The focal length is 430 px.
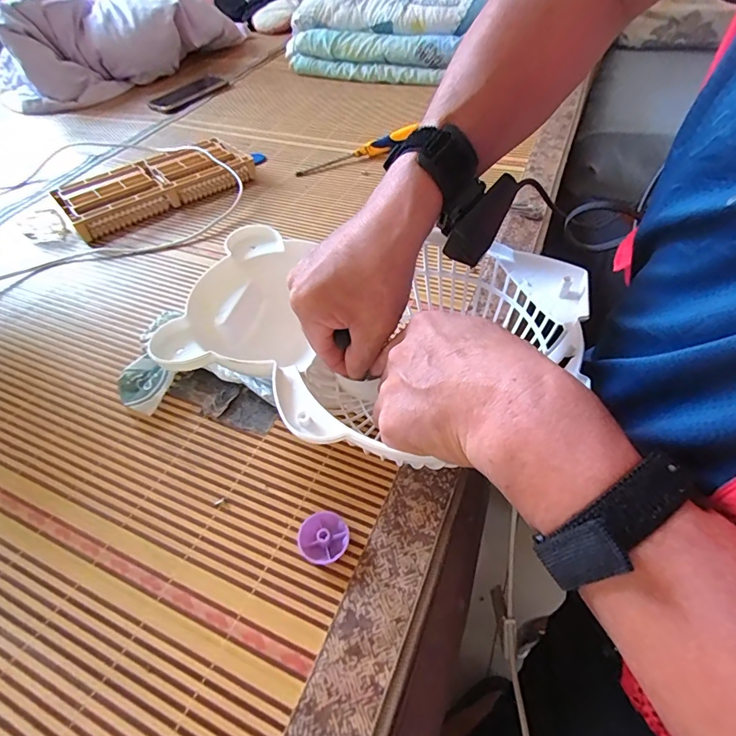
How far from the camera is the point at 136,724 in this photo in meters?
0.25

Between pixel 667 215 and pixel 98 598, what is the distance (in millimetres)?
422

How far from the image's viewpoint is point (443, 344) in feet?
0.84

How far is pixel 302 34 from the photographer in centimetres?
91.7

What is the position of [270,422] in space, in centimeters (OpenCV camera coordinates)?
(-8.5, 4.8, 37.4)

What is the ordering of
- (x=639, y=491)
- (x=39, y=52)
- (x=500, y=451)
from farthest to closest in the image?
(x=39, y=52)
(x=500, y=451)
(x=639, y=491)

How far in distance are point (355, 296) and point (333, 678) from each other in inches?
9.42

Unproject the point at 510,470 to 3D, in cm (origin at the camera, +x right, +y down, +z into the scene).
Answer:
(6.8, 4.9, 20.5)

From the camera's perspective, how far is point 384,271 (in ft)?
0.97

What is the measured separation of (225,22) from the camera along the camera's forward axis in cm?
108.9

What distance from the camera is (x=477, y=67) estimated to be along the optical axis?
0.29 meters

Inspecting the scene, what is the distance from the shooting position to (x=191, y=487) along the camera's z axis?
342 millimetres

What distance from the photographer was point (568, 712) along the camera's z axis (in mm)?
293

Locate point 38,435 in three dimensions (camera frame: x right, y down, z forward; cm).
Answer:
(-29.3, 6.0, 38.2)

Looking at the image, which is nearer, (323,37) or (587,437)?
(587,437)

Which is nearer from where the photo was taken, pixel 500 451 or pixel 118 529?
pixel 500 451

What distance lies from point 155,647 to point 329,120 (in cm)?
85.2

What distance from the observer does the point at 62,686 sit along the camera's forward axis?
0.26 m

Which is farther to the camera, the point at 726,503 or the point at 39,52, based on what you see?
the point at 39,52

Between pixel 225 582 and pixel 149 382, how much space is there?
0.19m

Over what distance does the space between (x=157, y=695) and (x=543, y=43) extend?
48.0cm

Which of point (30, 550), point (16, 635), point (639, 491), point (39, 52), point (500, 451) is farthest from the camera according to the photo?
point (39, 52)

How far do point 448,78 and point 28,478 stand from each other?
1.485 feet
